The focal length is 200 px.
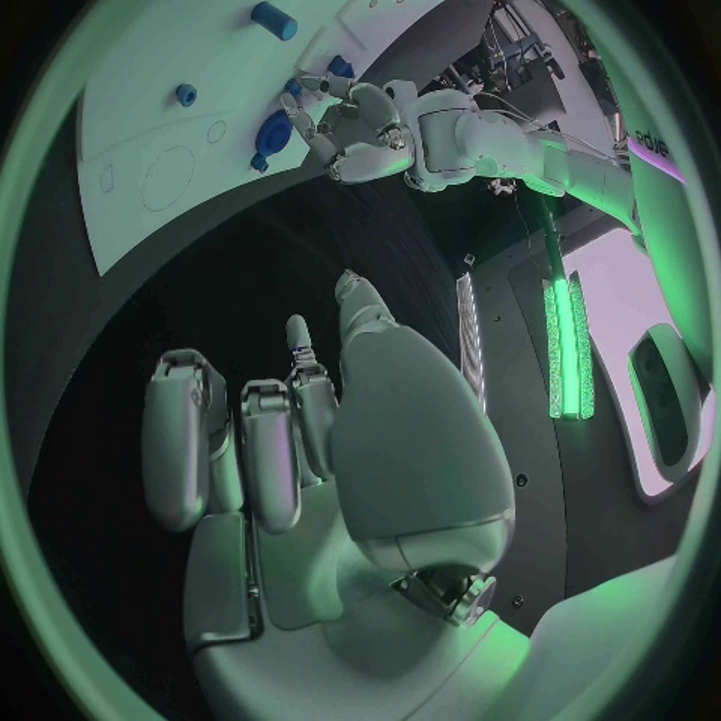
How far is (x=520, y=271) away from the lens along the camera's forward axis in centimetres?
206.6

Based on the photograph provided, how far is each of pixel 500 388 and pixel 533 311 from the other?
0.878 metres

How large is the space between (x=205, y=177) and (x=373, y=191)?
1.698 m

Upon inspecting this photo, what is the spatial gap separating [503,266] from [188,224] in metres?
3.310

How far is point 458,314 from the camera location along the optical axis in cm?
257.0

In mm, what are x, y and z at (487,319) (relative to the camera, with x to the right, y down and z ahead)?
(1628, -400, 2156)

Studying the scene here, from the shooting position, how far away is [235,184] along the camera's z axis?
0.227 metres

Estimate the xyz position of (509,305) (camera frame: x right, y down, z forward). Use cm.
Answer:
(186.6, -52.2, 198.1)

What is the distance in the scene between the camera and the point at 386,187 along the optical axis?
1.772 meters

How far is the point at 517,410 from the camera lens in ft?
4.698

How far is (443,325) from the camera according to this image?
2.032 m

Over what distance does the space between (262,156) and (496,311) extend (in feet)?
8.723

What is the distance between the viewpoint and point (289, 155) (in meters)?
0.289

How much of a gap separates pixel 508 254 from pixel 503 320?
1.116m

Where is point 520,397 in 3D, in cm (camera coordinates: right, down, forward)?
(150.5, 27.3, 146.4)

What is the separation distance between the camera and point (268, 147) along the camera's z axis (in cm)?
20.5

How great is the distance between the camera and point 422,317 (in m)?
1.637

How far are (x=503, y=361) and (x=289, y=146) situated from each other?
2.239 meters
